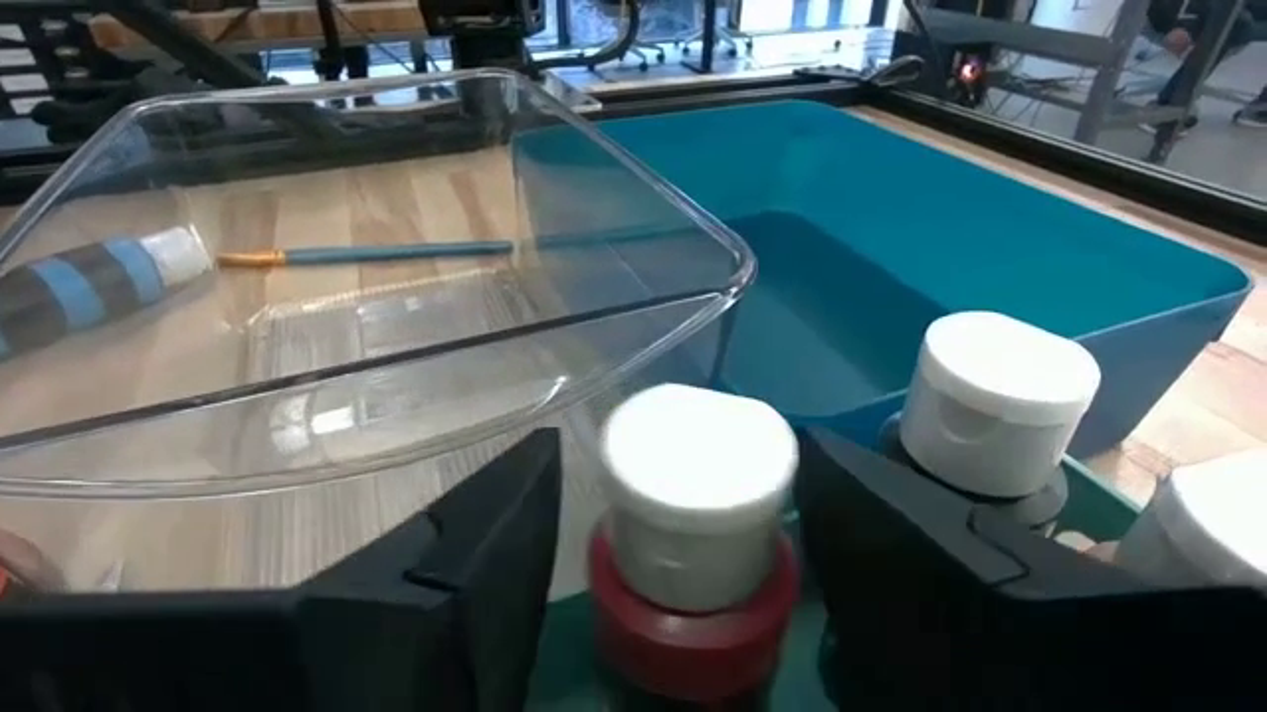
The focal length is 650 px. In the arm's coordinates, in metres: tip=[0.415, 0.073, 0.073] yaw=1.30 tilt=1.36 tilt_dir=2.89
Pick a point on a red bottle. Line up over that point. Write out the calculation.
Red bottle: at (691, 534)
Spot straight below the gripper: (691, 460)
Offset right in the image ≈ -0.001 m
Offset up in the image ≈ -0.025 m
Image right, in the arm's axes = (cos(yaw), sin(yaw)) = (cos(1.30), sin(1.30)) = (0.267, 0.964)
Image up, in the arm's axes = (-sin(yaw), cos(yaw)) = (-0.964, 0.267)
Move = offset right * image right + offset up * image up = -0.001 * (0.267, 0.964) + (-0.025) * (-0.964, 0.267) = (0.024, -0.008) m
Goal = tip + move = (0.415, 0.073) + (0.024, -0.008) = (0.439, 0.065) m
Length of the move = sqrt(0.024^2 + (-0.008)^2) = 0.025 m
Lined up to begin with (within 0.02 m)? 0.025 >= 0.02, so no
